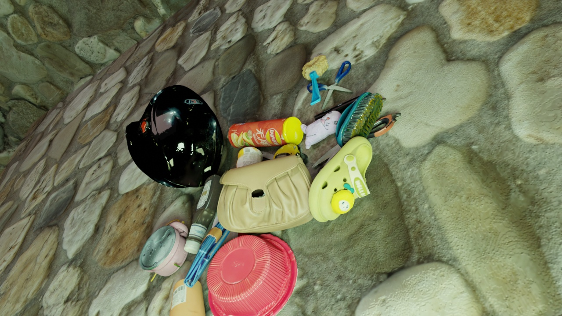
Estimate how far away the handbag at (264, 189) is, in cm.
81.5
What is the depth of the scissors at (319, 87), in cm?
105.5
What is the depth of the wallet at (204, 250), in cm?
84.1
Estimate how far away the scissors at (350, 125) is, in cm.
87.6
